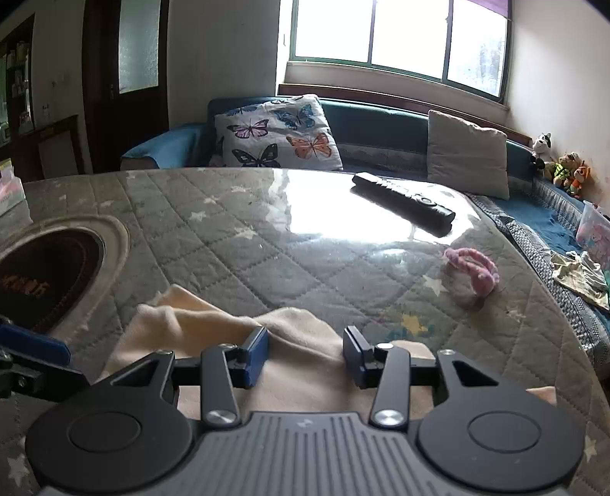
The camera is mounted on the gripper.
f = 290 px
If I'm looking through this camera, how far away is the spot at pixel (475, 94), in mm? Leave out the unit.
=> 2061
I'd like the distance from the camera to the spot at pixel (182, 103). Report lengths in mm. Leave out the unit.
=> 1718
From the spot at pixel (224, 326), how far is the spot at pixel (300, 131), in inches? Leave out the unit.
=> 57.0
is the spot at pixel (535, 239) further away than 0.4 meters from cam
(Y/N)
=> Y.
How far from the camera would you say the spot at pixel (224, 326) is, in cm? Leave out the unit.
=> 14.9
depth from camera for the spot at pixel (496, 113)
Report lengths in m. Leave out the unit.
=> 2.099
